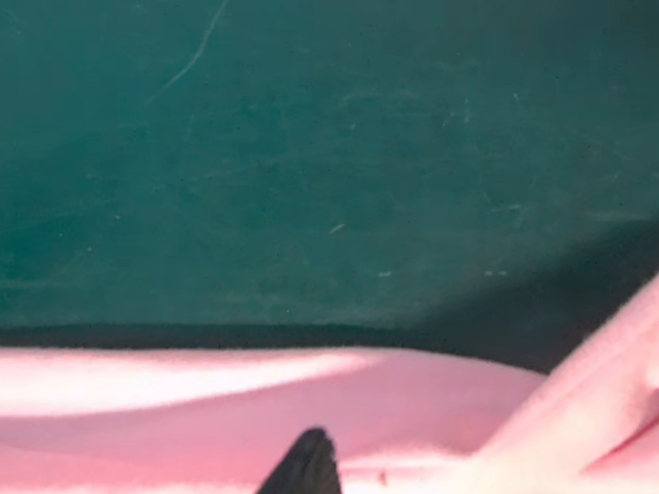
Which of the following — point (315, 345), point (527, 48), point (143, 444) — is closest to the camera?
point (527, 48)

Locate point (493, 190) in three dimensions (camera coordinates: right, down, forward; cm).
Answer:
(3.8, -1.2, 15.5)

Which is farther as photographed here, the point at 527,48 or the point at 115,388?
the point at 115,388

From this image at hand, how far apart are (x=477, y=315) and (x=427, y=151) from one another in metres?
0.037

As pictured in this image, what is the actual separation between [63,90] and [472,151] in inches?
4.51

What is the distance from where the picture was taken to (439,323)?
166mm

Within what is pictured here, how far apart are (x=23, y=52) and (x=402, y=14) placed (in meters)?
0.110

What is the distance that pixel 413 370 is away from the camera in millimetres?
169

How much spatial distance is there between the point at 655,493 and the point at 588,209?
5.8cm

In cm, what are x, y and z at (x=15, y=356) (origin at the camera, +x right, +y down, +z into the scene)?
(-7.8, 2.3, 22.0)

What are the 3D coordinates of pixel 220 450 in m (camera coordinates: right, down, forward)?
(-0.023, 0.044, 0.196)

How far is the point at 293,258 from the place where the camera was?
18.1cm

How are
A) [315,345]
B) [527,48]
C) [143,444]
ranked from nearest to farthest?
[527,48], [315,345], [143,444]

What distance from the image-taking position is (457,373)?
16.4 cm

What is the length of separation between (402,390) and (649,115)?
0.269 ft

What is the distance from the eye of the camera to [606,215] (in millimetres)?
145

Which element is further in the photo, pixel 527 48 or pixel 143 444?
pixel 143 444

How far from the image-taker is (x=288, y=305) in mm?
183

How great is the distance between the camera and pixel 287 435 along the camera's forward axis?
18.7cm

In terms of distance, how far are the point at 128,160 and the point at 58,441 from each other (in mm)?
70

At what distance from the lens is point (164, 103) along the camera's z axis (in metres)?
0.192

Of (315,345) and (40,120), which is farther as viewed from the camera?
(40,120)

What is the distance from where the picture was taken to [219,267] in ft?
0.626
